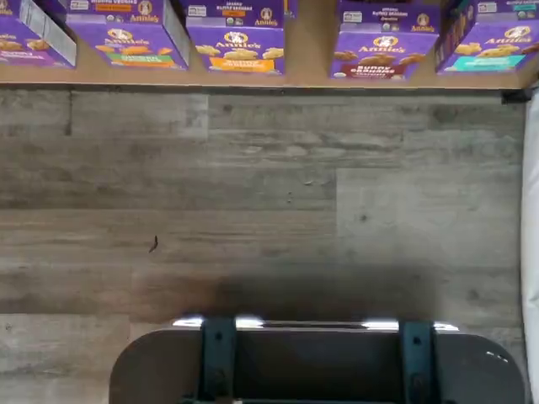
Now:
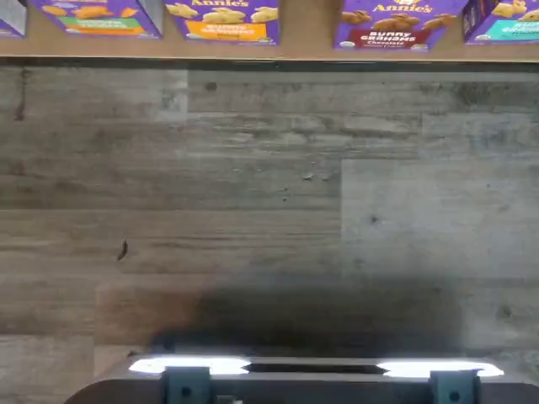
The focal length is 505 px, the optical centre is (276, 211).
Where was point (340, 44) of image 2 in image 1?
[334, 75]
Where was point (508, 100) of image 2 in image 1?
[474, 119]
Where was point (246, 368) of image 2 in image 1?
[262, 325]
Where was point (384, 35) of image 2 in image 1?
[369, 69]
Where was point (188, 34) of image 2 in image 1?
[210, 66]
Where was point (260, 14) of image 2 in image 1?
[270, 53]
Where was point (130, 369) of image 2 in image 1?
[174, 324]
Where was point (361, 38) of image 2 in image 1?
[351, 70]
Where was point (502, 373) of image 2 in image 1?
[456, 329]
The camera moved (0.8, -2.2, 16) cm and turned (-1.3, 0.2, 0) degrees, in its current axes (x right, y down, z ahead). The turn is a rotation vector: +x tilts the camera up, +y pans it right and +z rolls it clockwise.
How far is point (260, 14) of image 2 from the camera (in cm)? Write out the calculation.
Same point in image 1: (270, 53)
Lens distortion: small
Corrected for the turn = (270, 53) rotated by (1.3, -0.2, 0) degrees = (268, 40)
Disparity in y = 40 - 14 = 26 px
Pixels from centre = 40 - 211 = -171 px
Depth = (focal length · move down - pixels from centre · move ahead) / disparity = (505 · (-2.2) - (-171) · 16) / 26 = (-1111 - (-2736)) / 26 = 1625 / 26 = 62.5 cm
